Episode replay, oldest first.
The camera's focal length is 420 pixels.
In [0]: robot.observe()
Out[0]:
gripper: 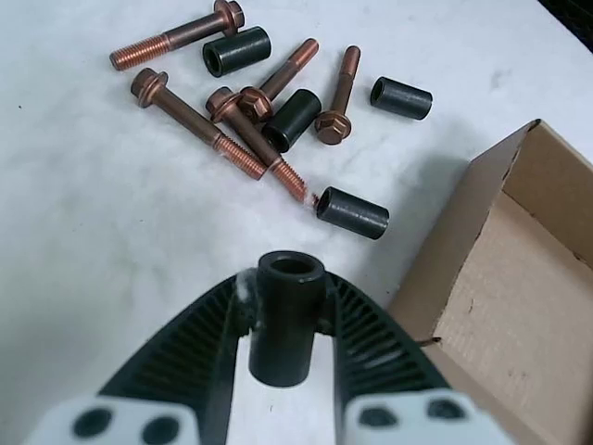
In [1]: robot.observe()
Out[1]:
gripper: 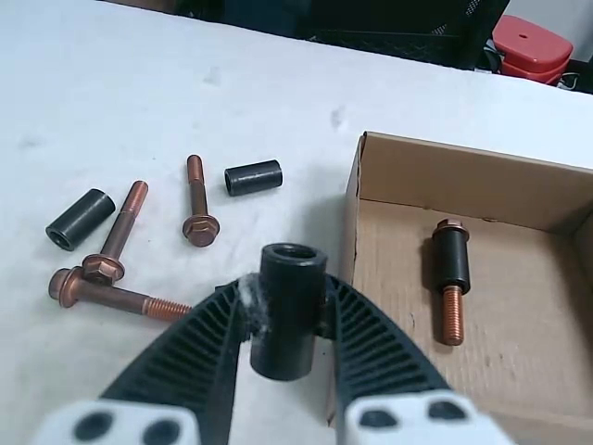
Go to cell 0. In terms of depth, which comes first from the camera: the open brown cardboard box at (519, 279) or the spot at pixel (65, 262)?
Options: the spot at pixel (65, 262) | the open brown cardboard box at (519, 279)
the spot at pixel (65, 262)

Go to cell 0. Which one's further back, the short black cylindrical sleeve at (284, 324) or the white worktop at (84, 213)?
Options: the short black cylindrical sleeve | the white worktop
the white worktop

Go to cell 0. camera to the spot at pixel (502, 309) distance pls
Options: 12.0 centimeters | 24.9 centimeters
24.9 centimeters

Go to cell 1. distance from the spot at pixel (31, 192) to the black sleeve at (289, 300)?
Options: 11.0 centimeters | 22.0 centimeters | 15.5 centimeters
22.0 centimeters

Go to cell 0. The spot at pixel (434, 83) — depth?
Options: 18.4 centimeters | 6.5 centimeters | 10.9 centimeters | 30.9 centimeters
30.9 centimeters

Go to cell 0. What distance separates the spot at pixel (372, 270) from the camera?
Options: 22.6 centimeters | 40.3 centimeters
22.6 centimeters

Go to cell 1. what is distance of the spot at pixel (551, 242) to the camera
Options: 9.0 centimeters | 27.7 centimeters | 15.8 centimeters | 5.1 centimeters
27.7 centimeters

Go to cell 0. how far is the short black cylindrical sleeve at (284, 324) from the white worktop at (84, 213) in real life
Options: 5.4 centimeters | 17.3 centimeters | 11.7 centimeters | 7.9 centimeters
11.7 centimeters

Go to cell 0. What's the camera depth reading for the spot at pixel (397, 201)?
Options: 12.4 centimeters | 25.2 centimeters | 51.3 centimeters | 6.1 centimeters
25.2 centimeters

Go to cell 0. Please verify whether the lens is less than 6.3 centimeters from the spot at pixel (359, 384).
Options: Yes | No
No

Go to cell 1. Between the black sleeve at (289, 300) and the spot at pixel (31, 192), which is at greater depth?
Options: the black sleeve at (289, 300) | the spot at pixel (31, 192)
the spot at pixel (31, 192)

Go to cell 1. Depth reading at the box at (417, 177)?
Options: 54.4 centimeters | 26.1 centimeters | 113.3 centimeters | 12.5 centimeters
26.1 centimeters

